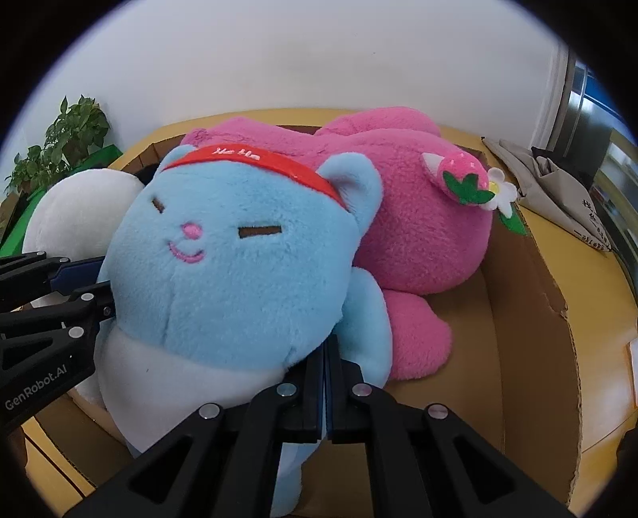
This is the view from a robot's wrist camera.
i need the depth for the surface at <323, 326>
3.6 in.
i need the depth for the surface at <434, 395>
5.6 in.
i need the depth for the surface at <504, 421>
4.7 in.
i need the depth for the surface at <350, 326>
4.2 in.
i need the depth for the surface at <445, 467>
1.6 in.
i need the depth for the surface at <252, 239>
3.0 in.
